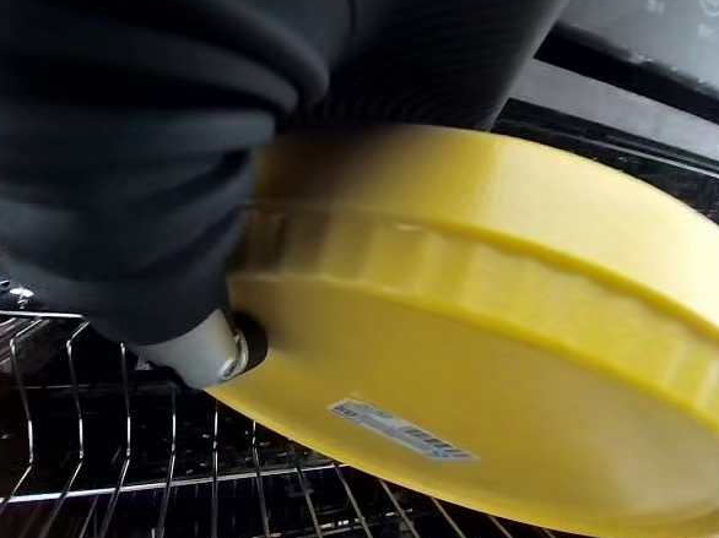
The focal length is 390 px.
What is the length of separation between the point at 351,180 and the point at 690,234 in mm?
64

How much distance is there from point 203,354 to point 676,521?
17.1 centimetres

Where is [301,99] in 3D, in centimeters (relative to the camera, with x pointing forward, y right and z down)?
(6.5, -1.0, -2.8)

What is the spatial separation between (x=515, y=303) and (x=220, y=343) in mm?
65

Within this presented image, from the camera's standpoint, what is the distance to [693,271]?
71mm

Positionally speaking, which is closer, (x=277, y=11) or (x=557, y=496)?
(x=277, y=11)

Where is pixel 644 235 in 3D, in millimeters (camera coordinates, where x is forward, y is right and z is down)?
(71, 50, -6)

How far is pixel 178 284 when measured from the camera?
0.07m

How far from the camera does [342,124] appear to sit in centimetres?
8.3

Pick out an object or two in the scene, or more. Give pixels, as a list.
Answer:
- yellow plate [498,336]

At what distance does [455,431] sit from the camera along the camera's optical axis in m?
0.14

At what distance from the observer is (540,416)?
4.29 inches

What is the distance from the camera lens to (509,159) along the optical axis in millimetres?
73

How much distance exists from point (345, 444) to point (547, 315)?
15.3 cm

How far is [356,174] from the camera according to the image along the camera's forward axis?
77 millimetres

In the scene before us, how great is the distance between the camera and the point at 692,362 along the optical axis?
68 mm

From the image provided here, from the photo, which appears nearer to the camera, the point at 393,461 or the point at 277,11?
the point at 277,11
